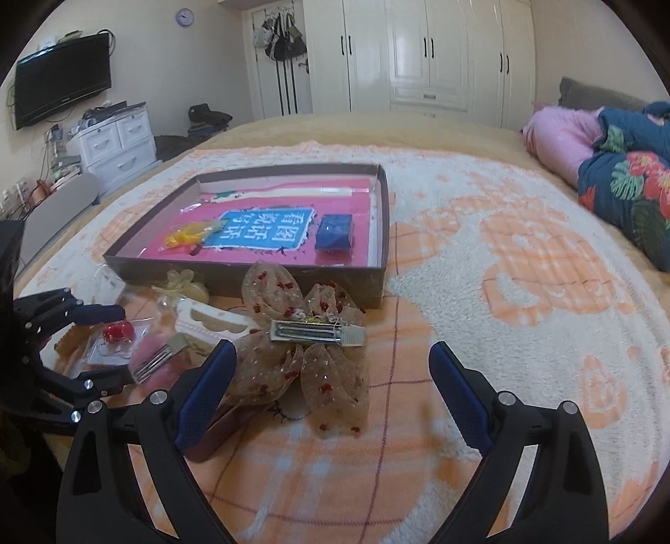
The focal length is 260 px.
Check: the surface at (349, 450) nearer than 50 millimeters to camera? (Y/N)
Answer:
N
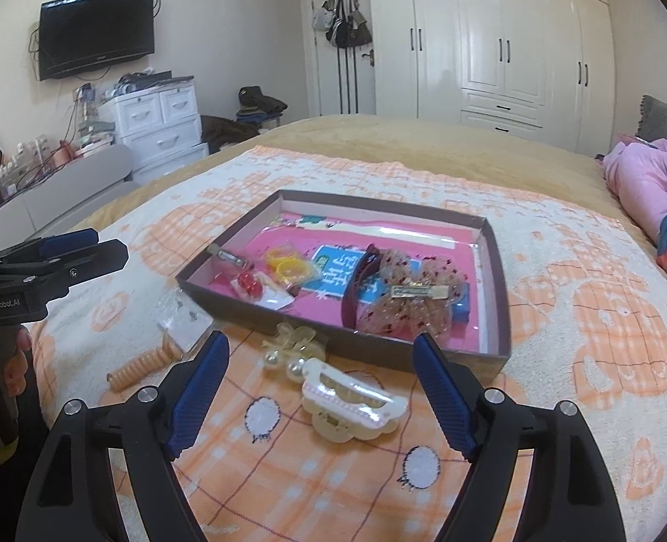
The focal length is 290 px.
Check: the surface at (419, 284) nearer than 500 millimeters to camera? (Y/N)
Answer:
Y
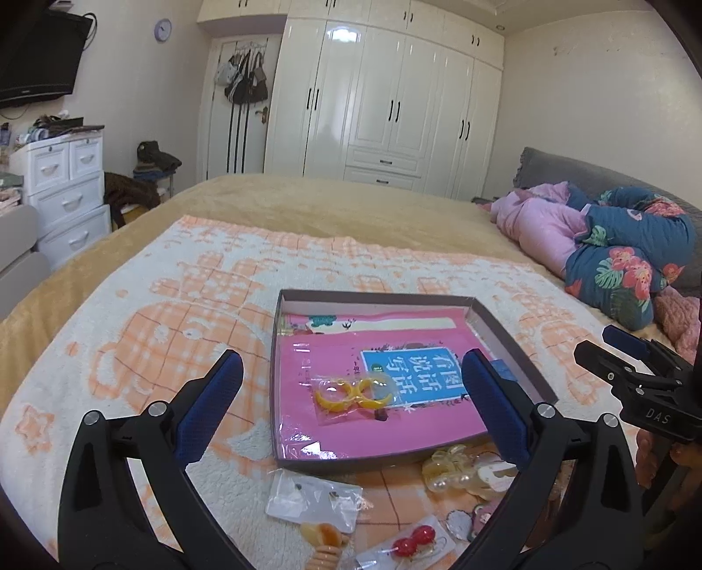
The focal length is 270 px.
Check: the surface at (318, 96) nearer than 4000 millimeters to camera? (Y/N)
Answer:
Y
